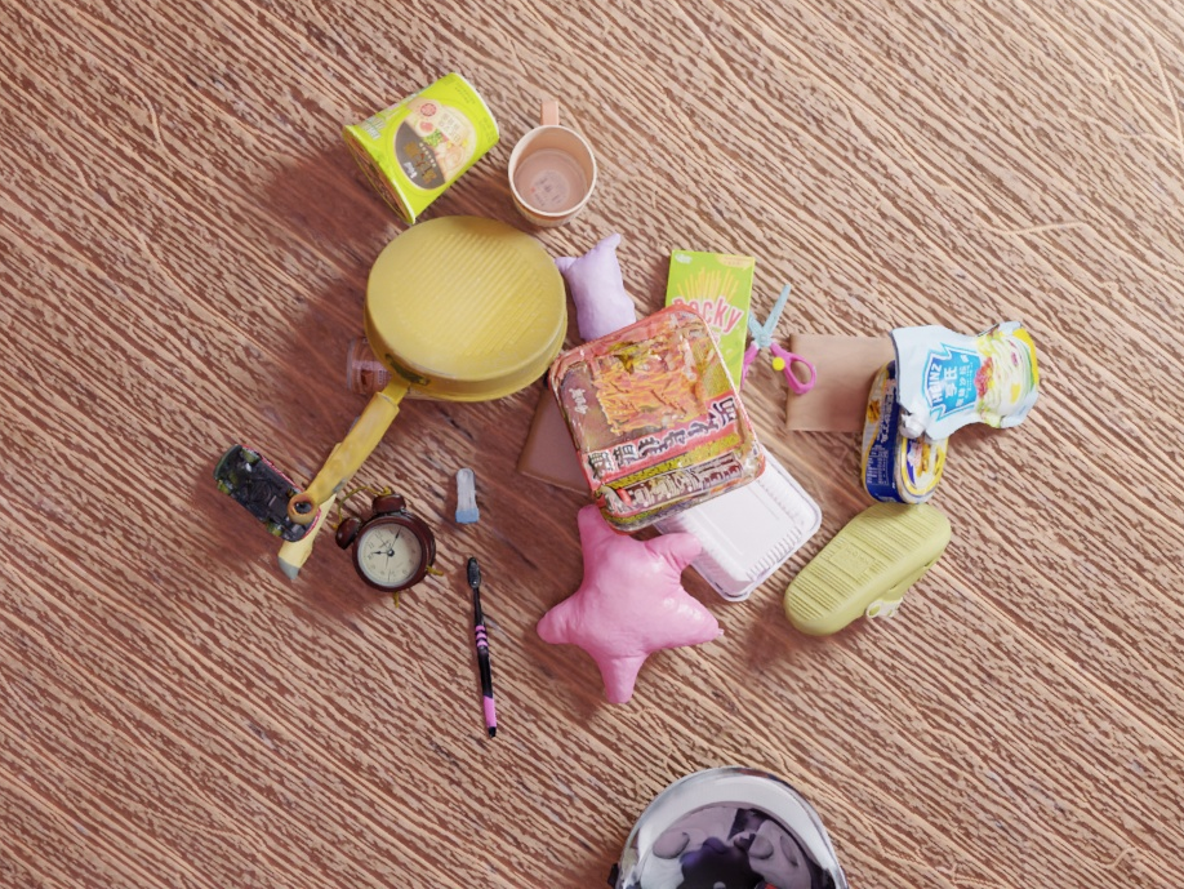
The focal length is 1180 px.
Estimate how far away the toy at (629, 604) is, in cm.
118.2
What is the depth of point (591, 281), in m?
1.17
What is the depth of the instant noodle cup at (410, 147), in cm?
114.8
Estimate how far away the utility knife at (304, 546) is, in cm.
119.5
